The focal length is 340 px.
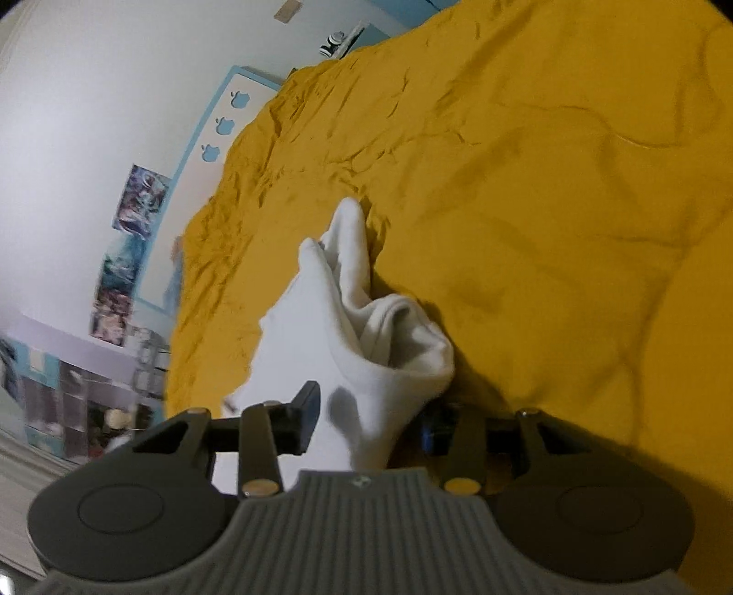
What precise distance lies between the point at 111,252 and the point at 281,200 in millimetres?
1669

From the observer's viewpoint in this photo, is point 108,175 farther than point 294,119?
Yes

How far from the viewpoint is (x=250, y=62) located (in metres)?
1.436

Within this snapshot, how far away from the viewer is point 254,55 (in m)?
1.418

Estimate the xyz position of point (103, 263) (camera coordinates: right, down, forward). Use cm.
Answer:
(-167.7, -27.7, 171.9)

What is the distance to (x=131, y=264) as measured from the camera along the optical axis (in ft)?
5.888

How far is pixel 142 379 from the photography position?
70.19 inches

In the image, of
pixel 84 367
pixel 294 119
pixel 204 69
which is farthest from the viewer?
pixel 84 367

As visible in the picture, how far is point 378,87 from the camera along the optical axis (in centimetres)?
45.6

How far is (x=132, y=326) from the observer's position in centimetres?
197.4

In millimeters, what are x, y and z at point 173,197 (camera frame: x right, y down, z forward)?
(-1096, -630, 1677)

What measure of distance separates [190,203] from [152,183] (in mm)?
278

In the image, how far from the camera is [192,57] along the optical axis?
4.325 feet

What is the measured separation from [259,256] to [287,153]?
449 millimetres

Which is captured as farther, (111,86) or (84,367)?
(84,367)

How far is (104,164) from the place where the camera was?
4.755 feet

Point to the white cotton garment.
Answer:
(367, 320)

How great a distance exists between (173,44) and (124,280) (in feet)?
4.886
